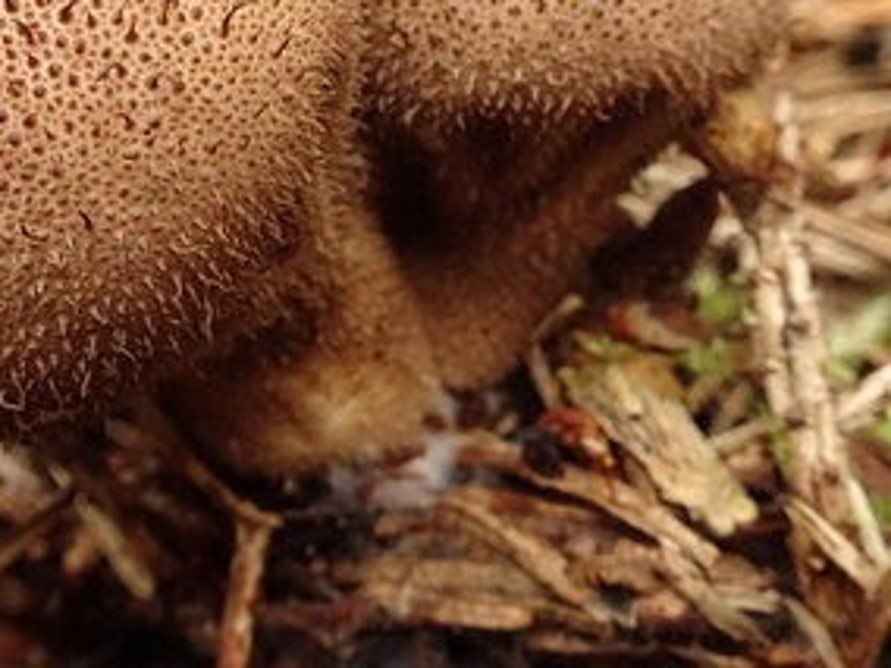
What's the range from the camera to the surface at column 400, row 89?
9.0cm.
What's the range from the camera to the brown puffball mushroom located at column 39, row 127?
7.6cm.
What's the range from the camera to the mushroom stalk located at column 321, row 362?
9.7cm.
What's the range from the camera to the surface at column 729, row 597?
9.2cm.
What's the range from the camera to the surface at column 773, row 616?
9.2cm.
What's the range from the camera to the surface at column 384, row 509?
9.9cm.
